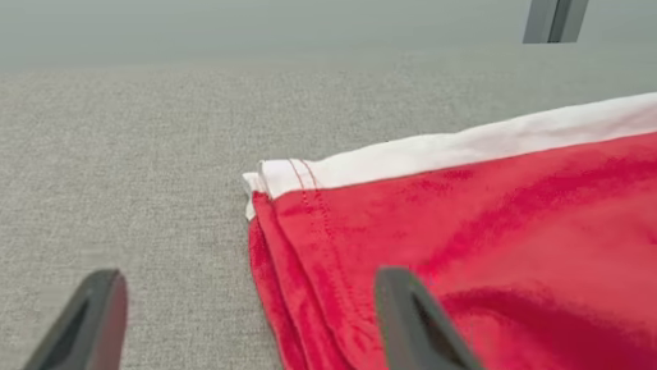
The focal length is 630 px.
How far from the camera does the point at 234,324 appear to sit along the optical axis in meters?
0.20

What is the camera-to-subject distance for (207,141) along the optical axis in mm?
303

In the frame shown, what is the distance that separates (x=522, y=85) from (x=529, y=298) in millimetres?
207

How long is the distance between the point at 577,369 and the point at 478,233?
6.1cm

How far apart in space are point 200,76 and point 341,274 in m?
0.21

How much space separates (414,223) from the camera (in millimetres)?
221

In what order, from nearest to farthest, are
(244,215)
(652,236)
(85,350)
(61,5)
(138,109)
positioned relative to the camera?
(85,350) < (652,236) < (244,215) < (138,109) < (61,5)

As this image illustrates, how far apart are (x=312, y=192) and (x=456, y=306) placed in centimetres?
7.3

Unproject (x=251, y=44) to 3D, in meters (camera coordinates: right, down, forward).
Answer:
(-0.085, -0.152, 0.695)

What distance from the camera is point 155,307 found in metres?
0.21

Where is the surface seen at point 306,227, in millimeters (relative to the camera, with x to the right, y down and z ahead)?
(-8, 15, 221)

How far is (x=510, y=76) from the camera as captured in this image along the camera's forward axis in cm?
37.1

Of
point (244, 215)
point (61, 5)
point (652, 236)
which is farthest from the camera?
point (61, 5)

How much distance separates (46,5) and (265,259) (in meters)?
0.55

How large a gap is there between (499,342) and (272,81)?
23.6cm

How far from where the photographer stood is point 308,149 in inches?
11.49

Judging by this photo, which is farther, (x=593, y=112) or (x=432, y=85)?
(x=432, y=85)

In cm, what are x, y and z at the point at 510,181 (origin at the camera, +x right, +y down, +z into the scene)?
(6.4, -0.1, 22.9)

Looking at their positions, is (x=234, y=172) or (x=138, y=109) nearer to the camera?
(x=234, y=172)

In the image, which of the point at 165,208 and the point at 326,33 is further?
the point at 326,33

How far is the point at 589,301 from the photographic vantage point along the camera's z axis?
0.17 metres

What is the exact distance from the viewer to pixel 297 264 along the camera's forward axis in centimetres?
21.0

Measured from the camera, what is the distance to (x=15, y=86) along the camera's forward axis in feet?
1.24
